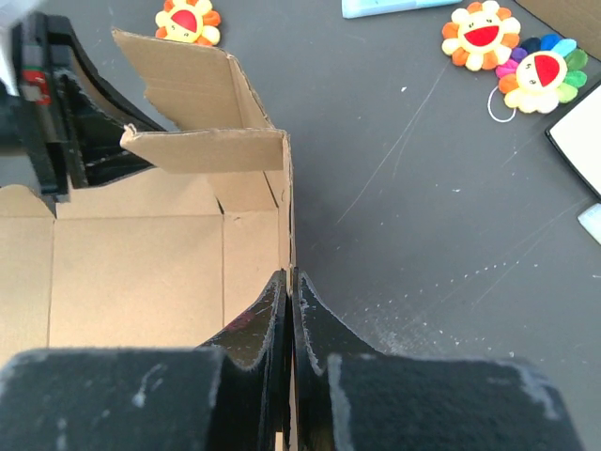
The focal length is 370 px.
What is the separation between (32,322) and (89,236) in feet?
0.337

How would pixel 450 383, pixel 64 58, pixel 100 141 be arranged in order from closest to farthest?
1. pixel 450 383
2. pixel 64 58
3. pixel 100 141

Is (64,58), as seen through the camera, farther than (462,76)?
No

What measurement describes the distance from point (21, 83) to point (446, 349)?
0.368 m

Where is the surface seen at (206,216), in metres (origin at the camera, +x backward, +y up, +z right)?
(-0.364, 0.012, -0.093)

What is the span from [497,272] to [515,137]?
12.9 centimetres

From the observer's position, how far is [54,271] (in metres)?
0.366

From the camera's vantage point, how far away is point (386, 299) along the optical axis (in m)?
0.349

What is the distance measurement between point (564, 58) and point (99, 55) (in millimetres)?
470

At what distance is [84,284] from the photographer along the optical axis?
1.193 feet

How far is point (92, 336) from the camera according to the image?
361 mm

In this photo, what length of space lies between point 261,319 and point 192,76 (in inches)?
5.32

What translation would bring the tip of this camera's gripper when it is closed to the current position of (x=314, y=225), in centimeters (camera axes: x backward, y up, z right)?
(-21.4, 2.4, 1.7)

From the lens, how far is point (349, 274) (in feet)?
1.163

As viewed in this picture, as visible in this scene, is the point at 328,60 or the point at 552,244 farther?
the point at 328,60

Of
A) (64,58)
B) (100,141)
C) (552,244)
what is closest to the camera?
(64,58)

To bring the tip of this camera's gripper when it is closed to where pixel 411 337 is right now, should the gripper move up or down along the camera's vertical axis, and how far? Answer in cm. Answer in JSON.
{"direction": "down", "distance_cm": 8.2}

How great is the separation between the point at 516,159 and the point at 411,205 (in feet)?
0.351

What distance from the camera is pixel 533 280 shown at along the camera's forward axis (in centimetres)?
33.5

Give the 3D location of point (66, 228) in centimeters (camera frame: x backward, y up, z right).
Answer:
(-37.0, 0.0, -23.8)

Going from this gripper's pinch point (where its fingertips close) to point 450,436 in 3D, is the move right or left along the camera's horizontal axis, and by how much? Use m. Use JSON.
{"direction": "right", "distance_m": 0.016}

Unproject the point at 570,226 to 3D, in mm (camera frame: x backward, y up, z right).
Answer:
(-335, 2, 249)

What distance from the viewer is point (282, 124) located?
0.375 metres

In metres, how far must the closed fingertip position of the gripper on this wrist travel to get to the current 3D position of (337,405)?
0.117

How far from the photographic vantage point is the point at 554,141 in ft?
1.054

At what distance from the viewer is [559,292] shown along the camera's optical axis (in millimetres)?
332

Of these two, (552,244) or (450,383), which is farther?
(552,244)
